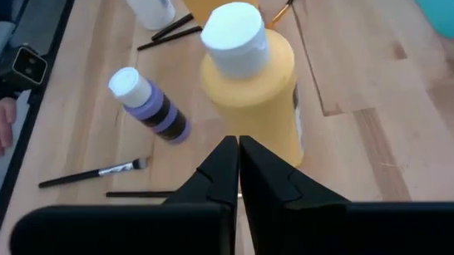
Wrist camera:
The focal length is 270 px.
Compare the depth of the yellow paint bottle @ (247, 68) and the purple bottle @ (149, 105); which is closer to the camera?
yellow paint bottle
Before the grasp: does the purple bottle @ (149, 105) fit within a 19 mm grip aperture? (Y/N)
N
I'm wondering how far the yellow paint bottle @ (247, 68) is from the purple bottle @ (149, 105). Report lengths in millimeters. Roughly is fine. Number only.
121
